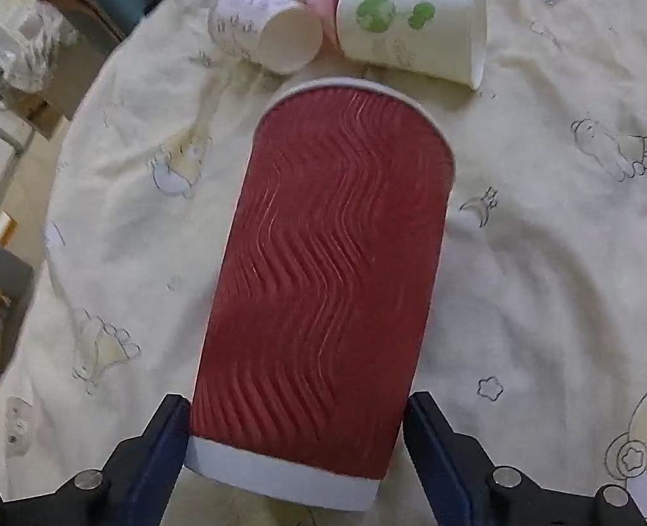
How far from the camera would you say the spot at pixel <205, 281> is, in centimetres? 20.8 cm
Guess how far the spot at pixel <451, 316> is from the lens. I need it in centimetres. 15.5 cm
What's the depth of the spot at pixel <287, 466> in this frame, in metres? 0.087 m
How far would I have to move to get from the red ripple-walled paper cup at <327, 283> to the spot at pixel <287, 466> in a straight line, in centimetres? 4.6 cm
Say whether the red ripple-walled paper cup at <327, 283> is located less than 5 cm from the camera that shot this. no
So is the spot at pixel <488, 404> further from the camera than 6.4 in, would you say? no
